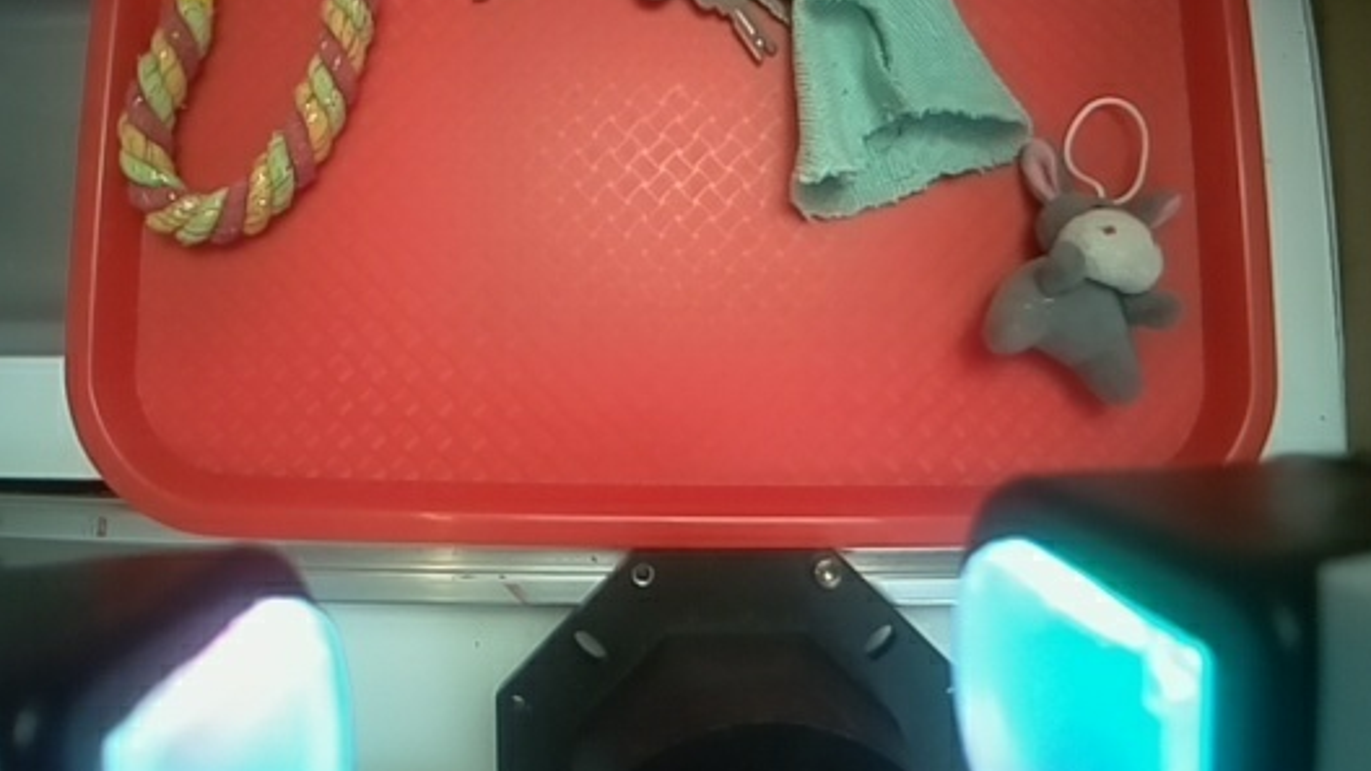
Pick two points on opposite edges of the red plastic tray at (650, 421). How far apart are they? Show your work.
Actual size ≈ 40.2 cm
Opposite edges: (86, 120), (1255, 120)
Apparent size = 1255 - 86 = 1169 px
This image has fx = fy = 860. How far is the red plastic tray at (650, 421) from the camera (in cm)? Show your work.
Distance from the camera = focal length × actual size / apparent size = 860 × 40.2 / 1169 = 29.6 cm
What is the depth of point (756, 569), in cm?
26.9
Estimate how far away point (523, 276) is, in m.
0.291
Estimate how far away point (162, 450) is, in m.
0.280
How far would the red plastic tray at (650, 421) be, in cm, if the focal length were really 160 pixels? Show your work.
Distance from the camera = focal length × actual size / apparent size = 160 × 40.2 / 1169 = 5.5 cm
